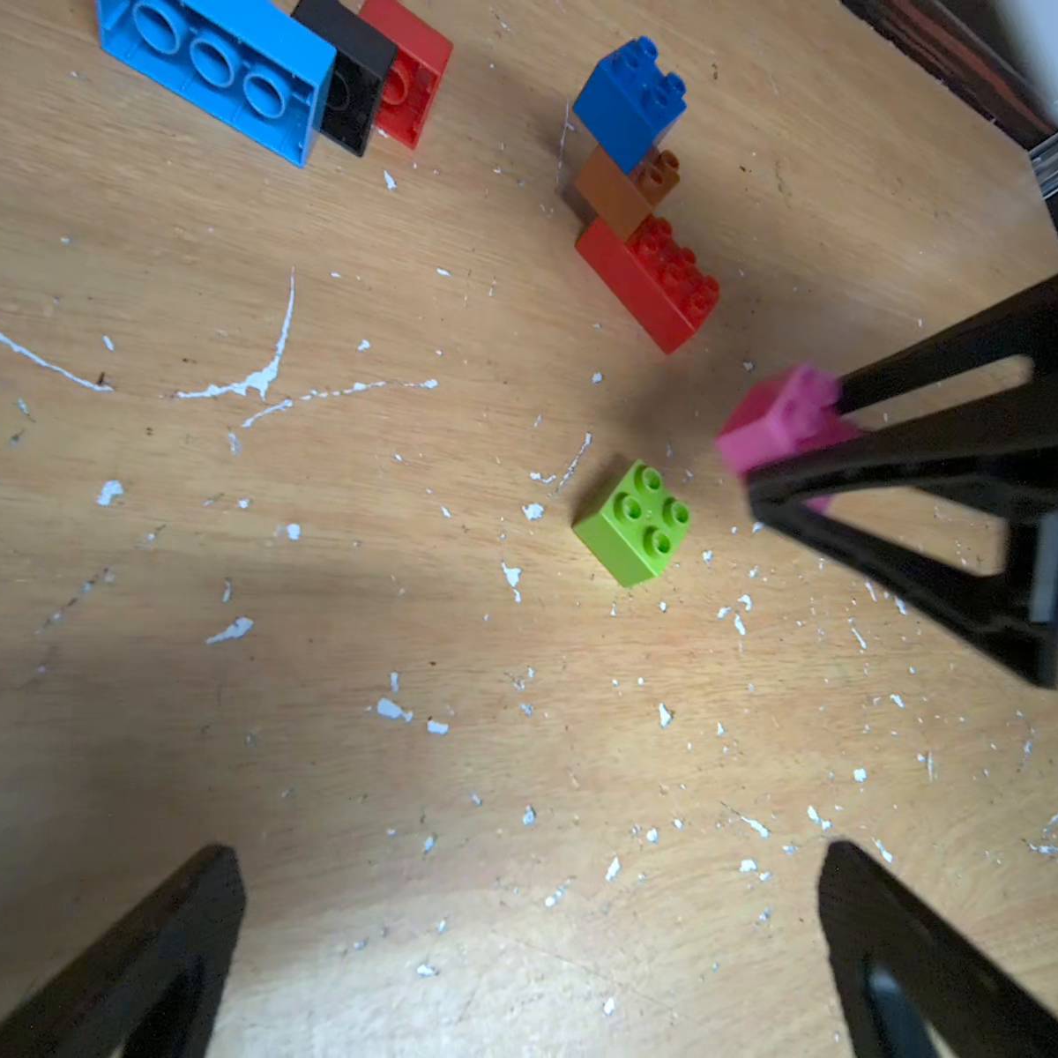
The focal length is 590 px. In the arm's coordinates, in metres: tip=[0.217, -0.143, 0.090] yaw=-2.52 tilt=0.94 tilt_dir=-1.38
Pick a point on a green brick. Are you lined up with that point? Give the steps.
Green brick: pixel (634, 531)
Spot straight below the gripper: (364, 828)
Error right in the picture ~ 0.085 m
Error up in the picture ~ 0.089 m
Picture right, in the arm's axes = (cos(yaw), sin(yaw)) = (cos(-2.52), sin(-2.52)) = (-0.813, -0.582)
Picture up, in the arm's axes = (-sin(yaw), cos(yaw)) = (0.582, -0.813)
Move = error right * picture right + error up * picture up = 0.085 * (-0.813, -0.582) + 0.089 * (0.582, -0.813) = (-0.017, -0.122) m
Goal = tip + move = (0.217, -0.143) + (-0.017, -0.122) = (0.200, -0.265) m
Distance to move = sqrt((-0.017)**2 + (-0.122)**2) = 0.123 m
Lined up (within 0.02 m)? 0.123 >= 0.02, so no
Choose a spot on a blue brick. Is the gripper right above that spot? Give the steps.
Blue brick: pixel (228, 53)
Spot straight below the gripper: (364, 828)
Error right in the picture ~ -0.067 m
Error up in the picture ~ 0.208 m
Picture right, in the arm's axes = (cos(yaw), sin(yaw)) = (cos(-2.52), sin(-2.52)) = (-0.813, -0.582)
Picture up, in the arm's axes = (-sin(yaw), cos(yaw)) = (0.582, -0.813)
Move = error right * picture right + error up * picture up = -0.067 * (-0.813, -0.582) + 0.208 * (0.582, -0.813) = (0.176, -0.130) m
Goal = tip + move = (0.217, -0.143) + (0.176, -0.130) = (0.393, -0.273) m
Distance to move = sqrt(0.176**2 + (-0.130)**2) = 0.219 m
Lined up (within 0.02 m)? 0.219 >= 0.02, so no
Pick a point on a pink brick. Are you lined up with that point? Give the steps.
Pink brick: pixel (787, 420)
Spot straight below the gripper: (364, 828)
Error right in the picture ~ 0.080 m
Error up in the picture ~ 0.096 m
Picture right, in the arm's axes = (cos(yaw), sin(yaw)) = (cos(-2.52), sin(-2.52)) = (-0.813, -0.582)
Picture up, in the arm's axes = (-sin(yaw), cos(yaw)) = (0.582, -0.813)
Move = error right * picture right + error up * picture up = 0.080 * (-0.813, -0.582) + 0.096 * (0.582, -0.813) = (-0.009, -0.125) m
Goal = tip + move = (0.217, -0.143) + (-0.009, -0.125) = (0.208, -0.268) m
Distance to move = sqrt((-0.009)**2 + (-0.125)**2) = 0.125 m
Lined up (within 0.02 m)? 0.125 >= 0.02, so no
